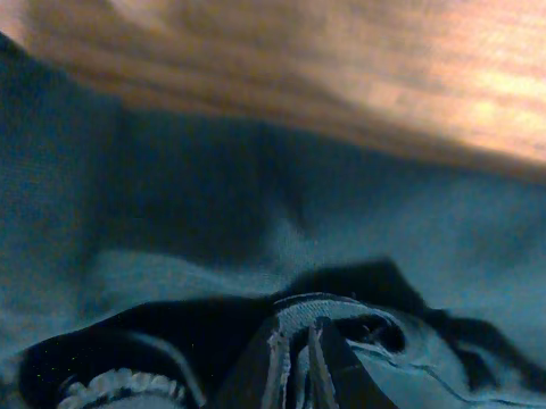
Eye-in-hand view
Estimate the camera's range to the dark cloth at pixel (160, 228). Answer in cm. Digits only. 14.5
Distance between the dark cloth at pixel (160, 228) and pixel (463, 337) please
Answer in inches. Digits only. 5.9
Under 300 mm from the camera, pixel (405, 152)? Yep
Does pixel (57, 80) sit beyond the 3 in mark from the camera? Yep
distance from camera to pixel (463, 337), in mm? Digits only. 175
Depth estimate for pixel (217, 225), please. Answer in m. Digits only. 0.146
